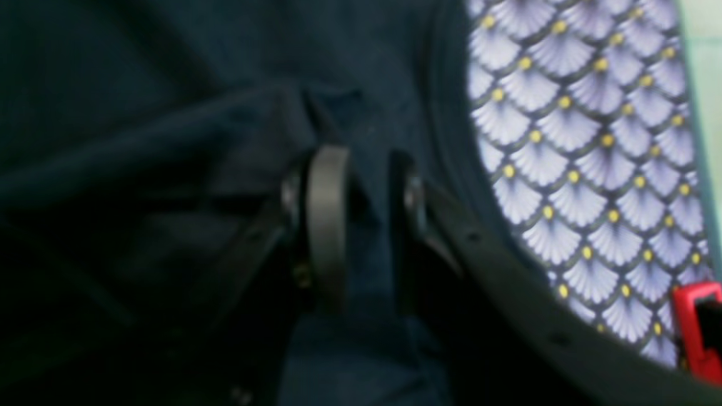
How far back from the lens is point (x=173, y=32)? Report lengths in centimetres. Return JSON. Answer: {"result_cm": 15.0}
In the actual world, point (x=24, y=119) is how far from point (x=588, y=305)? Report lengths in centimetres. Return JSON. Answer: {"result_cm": 25.0}
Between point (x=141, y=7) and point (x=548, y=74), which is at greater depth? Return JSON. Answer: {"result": "point (x=548, y=74)"}
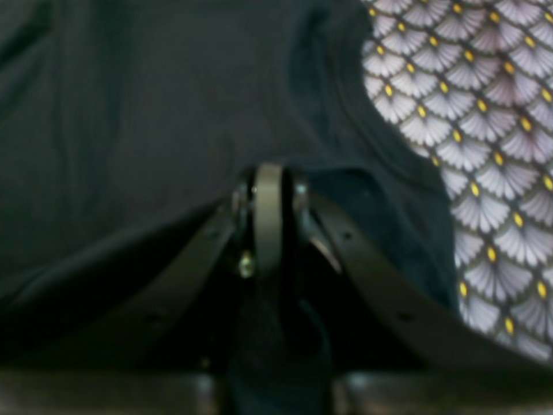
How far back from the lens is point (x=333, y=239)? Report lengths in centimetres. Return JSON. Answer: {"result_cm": 8.2}
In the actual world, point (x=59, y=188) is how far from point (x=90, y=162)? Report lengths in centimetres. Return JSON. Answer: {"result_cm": 2.9}
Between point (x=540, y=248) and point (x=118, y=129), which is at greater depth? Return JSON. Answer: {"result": "point (x=118, y=129)"}
